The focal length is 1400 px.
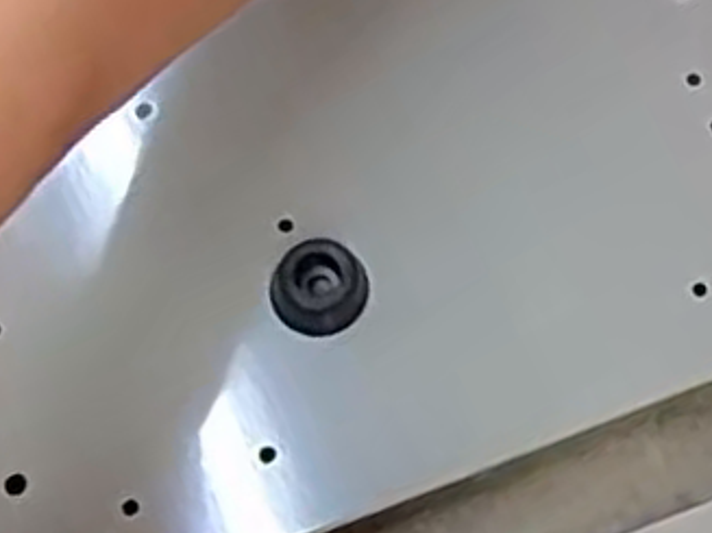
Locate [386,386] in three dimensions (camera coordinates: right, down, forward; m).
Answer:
(0.008, 0.031, 0.358)

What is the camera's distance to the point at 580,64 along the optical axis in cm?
38.8

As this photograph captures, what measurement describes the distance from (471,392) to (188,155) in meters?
0.097

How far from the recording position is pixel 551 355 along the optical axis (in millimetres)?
359

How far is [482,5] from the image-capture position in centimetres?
39.5

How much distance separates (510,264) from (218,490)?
9.6 centimetres

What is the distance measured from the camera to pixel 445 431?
35.2 centimetres

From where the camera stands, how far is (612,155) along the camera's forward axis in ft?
1.244

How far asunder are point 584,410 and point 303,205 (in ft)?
0.300

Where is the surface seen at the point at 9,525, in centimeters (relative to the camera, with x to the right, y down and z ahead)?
(-8.5, 6.4, 34.9)

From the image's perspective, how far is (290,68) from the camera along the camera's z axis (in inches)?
15.02

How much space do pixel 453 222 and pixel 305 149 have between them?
0.045 metres

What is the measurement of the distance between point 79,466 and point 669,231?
0.165m

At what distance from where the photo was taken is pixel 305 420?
1.163 feet

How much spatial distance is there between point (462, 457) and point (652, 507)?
0.181 ft

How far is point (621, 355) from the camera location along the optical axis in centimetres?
35.7

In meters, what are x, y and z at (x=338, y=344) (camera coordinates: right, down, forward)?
(-0.004, 0.020, 0.362)

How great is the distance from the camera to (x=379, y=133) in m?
0.380
